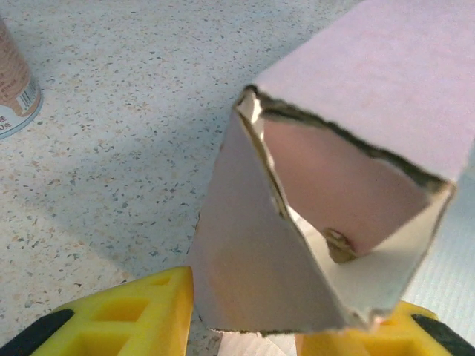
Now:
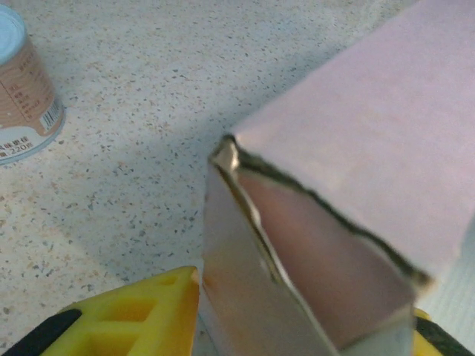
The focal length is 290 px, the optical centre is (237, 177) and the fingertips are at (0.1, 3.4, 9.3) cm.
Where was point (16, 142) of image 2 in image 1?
out of view
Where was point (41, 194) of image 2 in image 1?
[22, 172]
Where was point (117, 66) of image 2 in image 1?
[93, 49]
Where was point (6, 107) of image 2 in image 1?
out of view
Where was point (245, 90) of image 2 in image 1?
[221, 70]
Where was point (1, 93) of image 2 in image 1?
out of view
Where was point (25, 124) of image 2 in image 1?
[2, 103]
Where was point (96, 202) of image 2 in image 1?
[78, 178]
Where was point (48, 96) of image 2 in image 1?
[24, 76]
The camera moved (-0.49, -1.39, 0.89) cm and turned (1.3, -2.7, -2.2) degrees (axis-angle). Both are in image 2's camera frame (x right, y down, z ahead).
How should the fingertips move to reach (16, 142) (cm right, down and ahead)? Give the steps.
Same point in image 1: out of view, so can't triangulate
Estimated depth ≈ 17.3 cm
Right of the camera ≈ -13.4 cm
Down from the camera ≈ -2.1 cm
From the fingertips = (right, down, depth) - fingertips = (-13.4, -2.1, 17.3) - (0.1, 3.4, 9.3) = (-13.5, -5.5, 8.0) cm
If I closed now, would that point be between the fingertips? no
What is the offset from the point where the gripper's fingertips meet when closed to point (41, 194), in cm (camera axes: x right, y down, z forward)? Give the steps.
Same point in image 1: (22, 172)
Lens distortion: small
Corrected for the turn = (22, 172) rotated by (-1.3, 2.7, 2.2) degrees = (43, 171)
Shift in y = 171 - 194 = -23 px
Pixels from centre = 171 - 177 = -6 px
Depth = (focal length × move down - pixels from centre × move ahead) / shift = (290 × (-1.39) - (-6) × 0.89) / (-23) = (-403.1 - (-5.34)) / (-23) = -397.76 / (-23) = 17.3 cm
Right of the camera ≈ -11.9 cm
Down from the camera ≈ 1.0 cm
From the fingertips = (right, down, depth) - fingertips = (-11.9, 1.0, 17.3) - (0.1, 3.4, 9.3) = (-12.0, -2.4, 8.0) cm
If I closed now, would that point be between the fingertips? no
